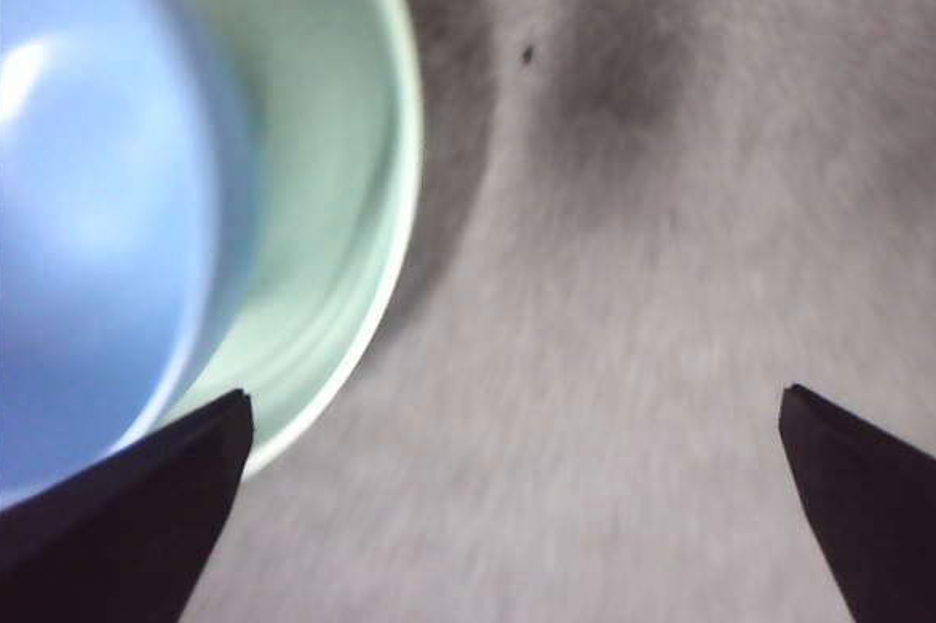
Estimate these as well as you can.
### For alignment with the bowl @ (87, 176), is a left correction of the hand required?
Yes

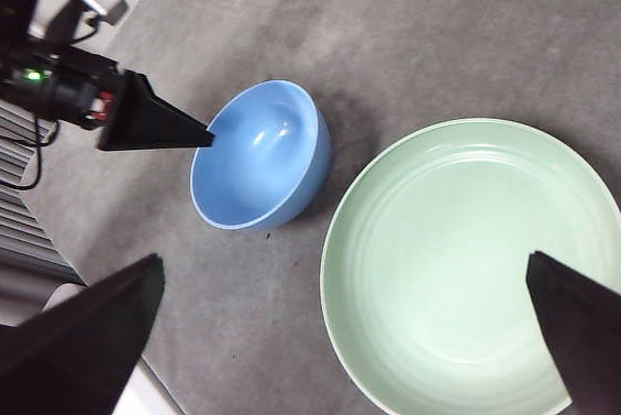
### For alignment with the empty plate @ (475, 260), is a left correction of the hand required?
No

